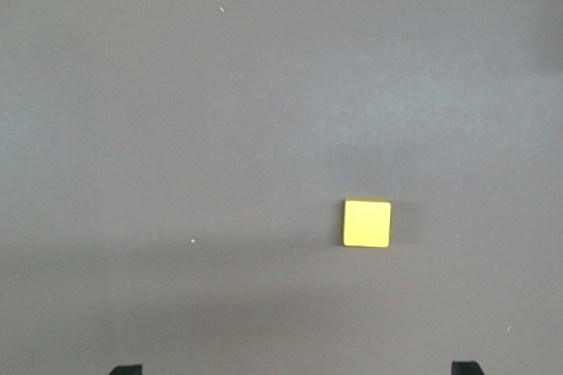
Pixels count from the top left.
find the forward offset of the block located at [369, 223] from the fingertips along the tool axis 406 millimeters
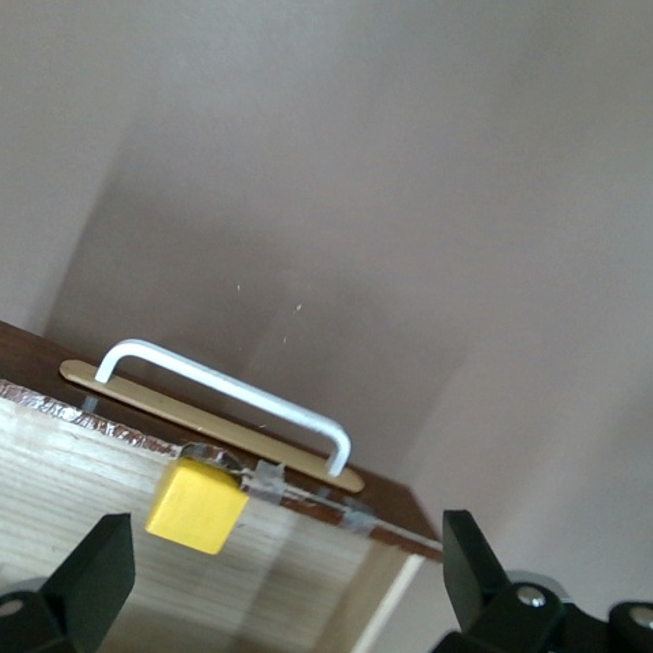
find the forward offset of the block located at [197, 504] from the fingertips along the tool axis 145 millimeters
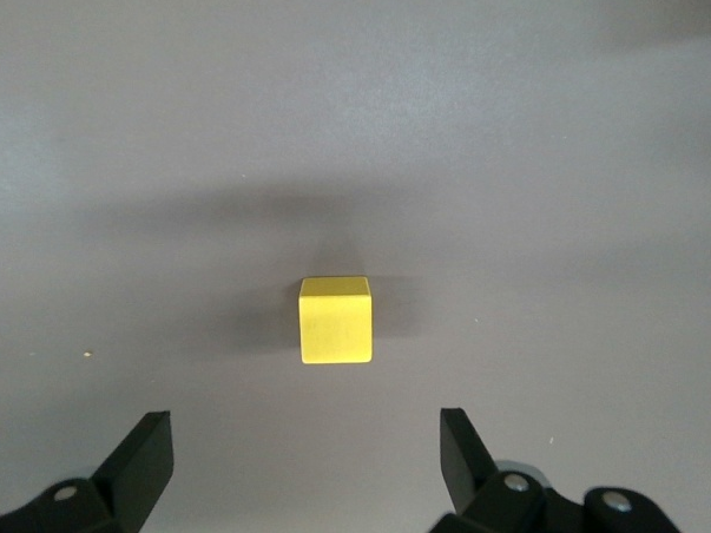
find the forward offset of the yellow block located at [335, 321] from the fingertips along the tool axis 142 millimeters
